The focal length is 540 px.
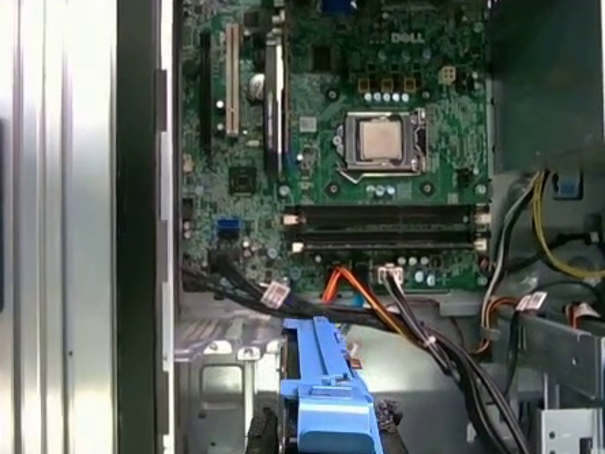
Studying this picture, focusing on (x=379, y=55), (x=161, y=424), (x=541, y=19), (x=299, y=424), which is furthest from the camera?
(x=379, y=55)

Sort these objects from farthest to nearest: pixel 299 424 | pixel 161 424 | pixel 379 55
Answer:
pixel 379 55
pixel 161 424
pixel 299 424

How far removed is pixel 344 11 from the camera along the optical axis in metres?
0.428

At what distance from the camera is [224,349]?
0.280 meters

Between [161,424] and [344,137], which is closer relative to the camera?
[161,424]

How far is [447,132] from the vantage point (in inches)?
17.03

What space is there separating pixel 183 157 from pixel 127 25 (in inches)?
6.26

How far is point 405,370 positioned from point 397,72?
0.241 metres

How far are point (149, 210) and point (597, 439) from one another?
26.2 cm

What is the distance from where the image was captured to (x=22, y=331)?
1.408 ft

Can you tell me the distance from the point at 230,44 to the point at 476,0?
0.201m

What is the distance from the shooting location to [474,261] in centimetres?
43.2

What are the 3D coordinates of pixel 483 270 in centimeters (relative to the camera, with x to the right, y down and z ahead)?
(14.2, 3.4, 42.7)

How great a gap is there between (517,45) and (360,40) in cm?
11.8

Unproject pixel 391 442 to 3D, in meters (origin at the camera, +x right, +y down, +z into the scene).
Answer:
(0.022, 0.053, 0.134)

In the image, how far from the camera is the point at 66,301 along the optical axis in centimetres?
43.1

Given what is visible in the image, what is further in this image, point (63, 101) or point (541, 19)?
point (63, 101)

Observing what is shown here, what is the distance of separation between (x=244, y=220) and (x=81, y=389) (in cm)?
19.1

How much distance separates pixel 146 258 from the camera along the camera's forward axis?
0.264 meters

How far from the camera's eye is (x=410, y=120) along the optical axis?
0.426 m

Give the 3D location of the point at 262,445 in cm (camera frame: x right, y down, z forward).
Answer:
(-1.0, 5.3, 13.0)

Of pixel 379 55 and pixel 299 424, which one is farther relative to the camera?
pixel 379 55

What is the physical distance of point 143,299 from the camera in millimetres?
263
